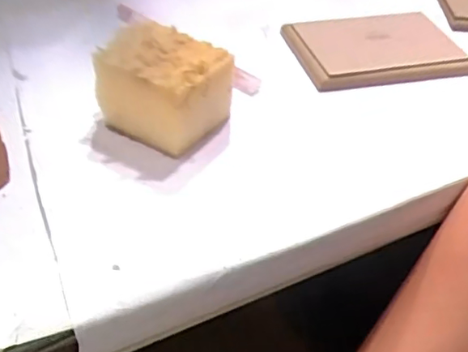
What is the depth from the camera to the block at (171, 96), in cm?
31.8
